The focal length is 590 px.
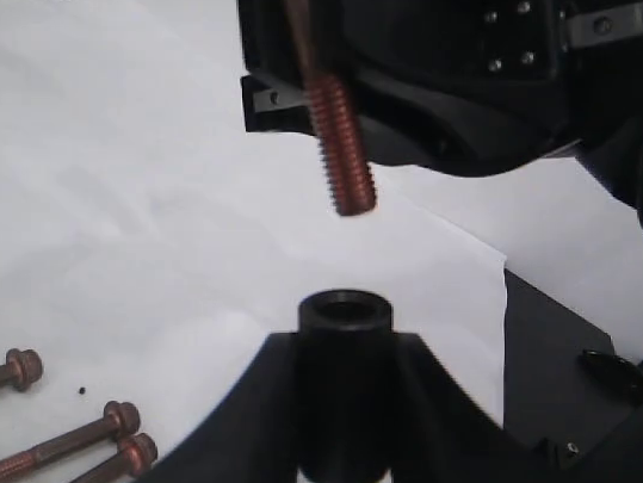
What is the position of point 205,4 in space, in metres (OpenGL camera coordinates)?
(-0.137, 0.281, -0.693)

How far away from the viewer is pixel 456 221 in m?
0.700

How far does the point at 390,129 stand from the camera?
148 millimetres

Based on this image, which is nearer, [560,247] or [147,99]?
[147,99]

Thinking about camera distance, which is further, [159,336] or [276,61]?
[159,336]

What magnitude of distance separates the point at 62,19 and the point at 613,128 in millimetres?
599

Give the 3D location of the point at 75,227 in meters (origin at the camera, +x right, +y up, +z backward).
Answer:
(-0.152, 0.009, -0.372)

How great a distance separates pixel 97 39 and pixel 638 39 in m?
0.586

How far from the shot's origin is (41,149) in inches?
16.41

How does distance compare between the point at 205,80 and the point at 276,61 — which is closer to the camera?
the point at 276,61

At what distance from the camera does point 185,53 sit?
699 mm

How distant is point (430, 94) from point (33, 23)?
0.559 metres

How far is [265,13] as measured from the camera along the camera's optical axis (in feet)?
0.360

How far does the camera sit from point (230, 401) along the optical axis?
3.52 inches

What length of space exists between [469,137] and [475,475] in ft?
0.305

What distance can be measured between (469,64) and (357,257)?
0.389m

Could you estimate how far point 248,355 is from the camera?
0.357 metres

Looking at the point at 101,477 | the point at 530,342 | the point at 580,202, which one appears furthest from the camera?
the point at 580,202

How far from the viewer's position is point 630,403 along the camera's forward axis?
55.6 centimetres

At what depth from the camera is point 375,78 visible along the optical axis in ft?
0.389

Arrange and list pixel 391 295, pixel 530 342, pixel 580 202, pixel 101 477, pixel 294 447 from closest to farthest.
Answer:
pixel 294 447 → pixel 101 477 → pixel 391 295 → pixel 530 342 → pixel 580 202

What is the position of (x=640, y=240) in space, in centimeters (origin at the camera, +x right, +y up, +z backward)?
(34.8, 0.2, -64.0)
